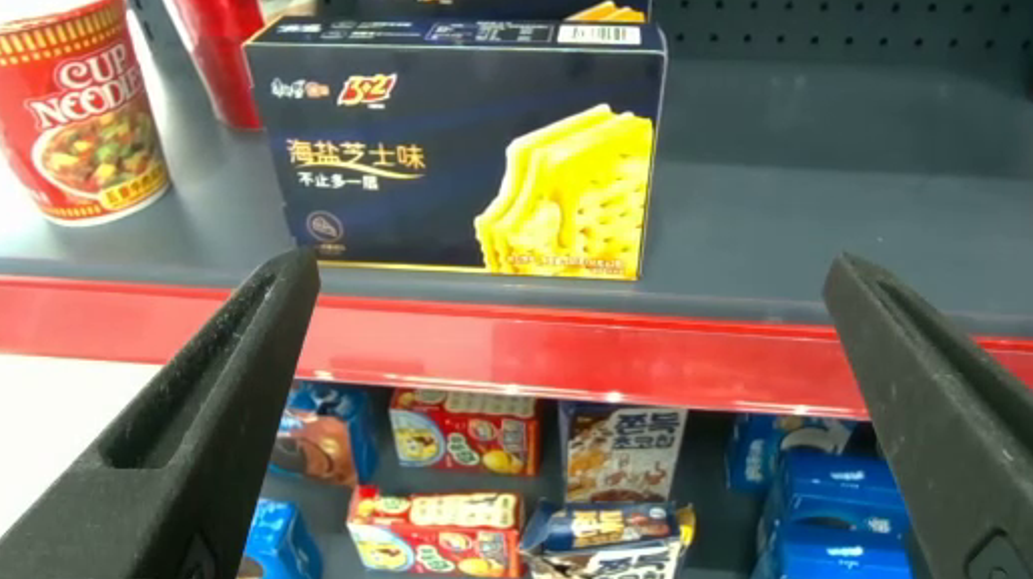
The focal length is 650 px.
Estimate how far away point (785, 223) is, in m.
0.352
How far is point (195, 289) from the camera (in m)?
0.326
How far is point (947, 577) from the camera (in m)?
0.089
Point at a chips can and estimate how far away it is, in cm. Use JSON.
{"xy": [49, 71], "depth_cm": 30.8}
